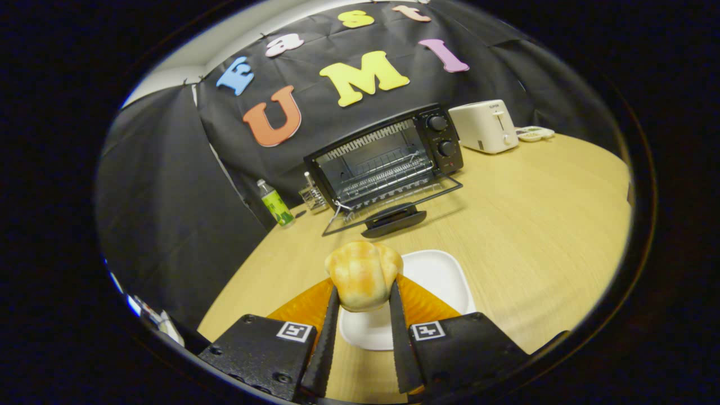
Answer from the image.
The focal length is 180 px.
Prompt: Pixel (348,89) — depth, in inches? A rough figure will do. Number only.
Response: 25

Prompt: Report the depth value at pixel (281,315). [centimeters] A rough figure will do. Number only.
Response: 8

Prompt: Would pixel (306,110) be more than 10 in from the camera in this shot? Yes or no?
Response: Yes.

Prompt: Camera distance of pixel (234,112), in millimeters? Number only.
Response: 675

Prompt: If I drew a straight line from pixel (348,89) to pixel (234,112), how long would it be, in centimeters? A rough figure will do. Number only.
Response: 65

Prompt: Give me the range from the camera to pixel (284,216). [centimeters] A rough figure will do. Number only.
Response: 58

